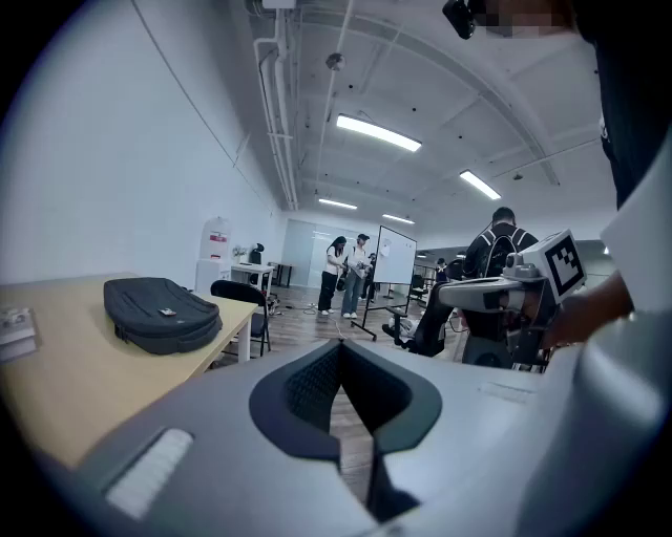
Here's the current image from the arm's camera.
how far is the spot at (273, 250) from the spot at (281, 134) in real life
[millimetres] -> Around 3246 millimetres
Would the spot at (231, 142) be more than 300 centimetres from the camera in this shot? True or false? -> False
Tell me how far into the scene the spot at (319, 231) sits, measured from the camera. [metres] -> Around 4.706 metres
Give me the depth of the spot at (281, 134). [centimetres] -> Around 168.1 centimetres
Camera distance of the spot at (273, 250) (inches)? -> Around 174.9 inches
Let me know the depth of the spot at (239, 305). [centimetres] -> Around 66.5 centimetres
